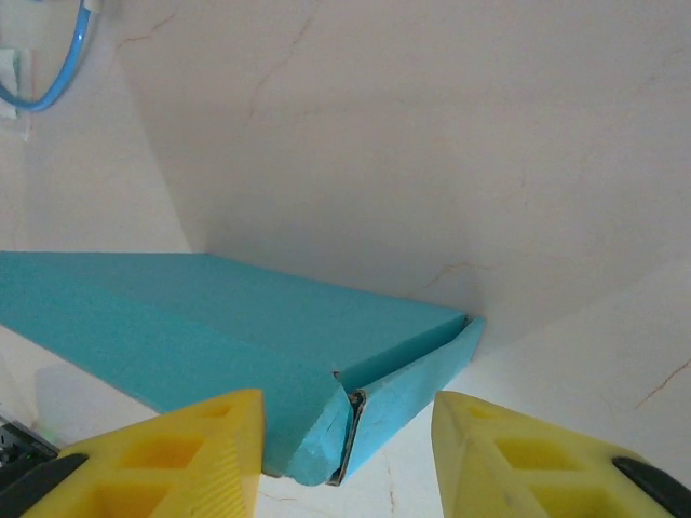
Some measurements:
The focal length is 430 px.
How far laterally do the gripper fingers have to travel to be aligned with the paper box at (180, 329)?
The left-right offset of the paper box at (180, 329) with respect to the end effector is 5.3 centimetres left.

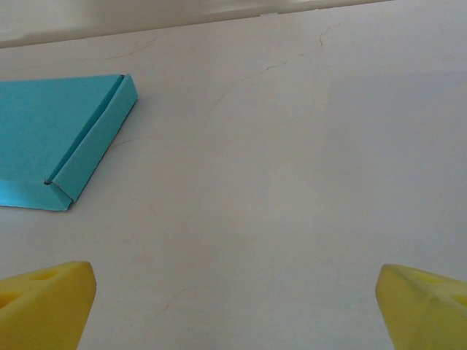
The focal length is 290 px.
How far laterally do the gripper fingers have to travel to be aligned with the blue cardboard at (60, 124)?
The left-right offset of the blue cardboard at (60, 124) with respect to the end effector is 14.8 centimetres left.

